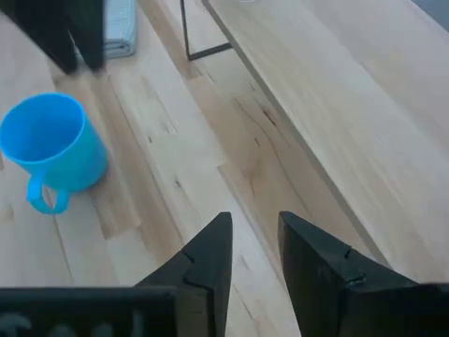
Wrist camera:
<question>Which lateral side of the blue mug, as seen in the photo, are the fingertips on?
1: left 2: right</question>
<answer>2: right</answer>
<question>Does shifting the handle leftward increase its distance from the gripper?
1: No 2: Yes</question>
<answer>2: Yes</answer>
